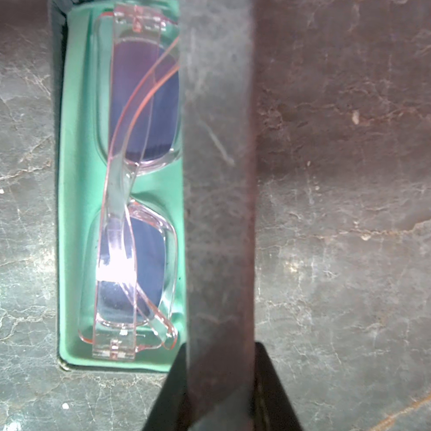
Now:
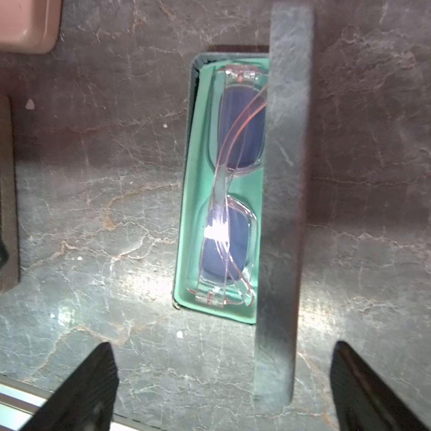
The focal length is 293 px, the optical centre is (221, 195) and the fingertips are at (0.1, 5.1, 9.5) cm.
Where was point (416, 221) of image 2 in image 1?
[288, 281]
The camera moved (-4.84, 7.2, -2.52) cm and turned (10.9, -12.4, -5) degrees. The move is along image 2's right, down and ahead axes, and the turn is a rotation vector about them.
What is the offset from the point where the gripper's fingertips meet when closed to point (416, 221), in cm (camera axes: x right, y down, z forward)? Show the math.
Same point in image 1: (288, 281)
Lens distortion: small
With the camera's turn undone = (288, 281) rotated by (-10.9, 12.4, 5) degrees = (357, 366)
Shift in y = 366 - 221 = 145 px
Pixels from centre = 366 - 195 = 171 px
Depth = (focal length * move down - pixels from centre * move ahead) / shift = (293 * 7.2 - 171 * (-2.52)) / 145 = (2109.6 - (-430.92)) / 145 = 2540.52 / 145 = 17.5 cm
Right of the camera ~ 11.6 cm
Down from the camera ~ 1.4 cm
From the fingertips = (right, down, depth) - fingertips = (11.6, 1.4, 17.5) - (0.1, 5.1, 9.5) = (11.5, -3.7, 8.0) cm
Would closing now pinch that exact spot? no
